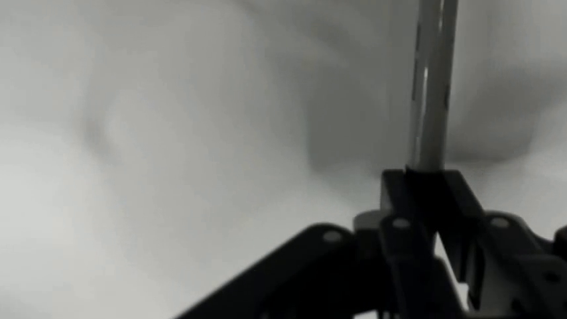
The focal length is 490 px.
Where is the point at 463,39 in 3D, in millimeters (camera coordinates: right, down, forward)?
(61, -41, 159)

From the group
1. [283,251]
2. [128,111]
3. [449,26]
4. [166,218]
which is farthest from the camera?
[166,218]

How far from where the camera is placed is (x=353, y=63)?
170mm

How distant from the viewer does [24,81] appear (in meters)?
0.198

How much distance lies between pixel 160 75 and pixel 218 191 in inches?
2.08

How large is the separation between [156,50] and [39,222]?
10.5cm

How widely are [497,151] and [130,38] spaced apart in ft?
0.462

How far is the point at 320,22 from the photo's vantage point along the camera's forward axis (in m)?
0.166

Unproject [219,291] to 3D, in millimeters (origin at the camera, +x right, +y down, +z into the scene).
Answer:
(-13, 27, 103)

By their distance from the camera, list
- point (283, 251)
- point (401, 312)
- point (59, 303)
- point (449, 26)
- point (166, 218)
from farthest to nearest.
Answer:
point (59, 303) > point (166, 218) > point (449, 26) > point (283, 251) > point (401, 312)

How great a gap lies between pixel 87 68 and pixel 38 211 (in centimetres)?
7.7

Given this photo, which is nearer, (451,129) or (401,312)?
(401,312)

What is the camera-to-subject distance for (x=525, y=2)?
5.89 inches

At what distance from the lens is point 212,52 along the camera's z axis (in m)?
0.179

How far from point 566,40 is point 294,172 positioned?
0.355ft

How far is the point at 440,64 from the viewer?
0.488 ft

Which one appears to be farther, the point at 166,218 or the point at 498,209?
the point at 166,218

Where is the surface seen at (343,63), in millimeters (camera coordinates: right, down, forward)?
(21, -34, 171)

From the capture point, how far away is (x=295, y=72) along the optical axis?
17.6cm

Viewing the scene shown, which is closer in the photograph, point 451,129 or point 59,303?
point 451,129

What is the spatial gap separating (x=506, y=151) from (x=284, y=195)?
0.089 metres

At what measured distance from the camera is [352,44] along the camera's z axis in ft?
0.549

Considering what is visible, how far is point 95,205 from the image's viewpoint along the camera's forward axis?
0.726ft
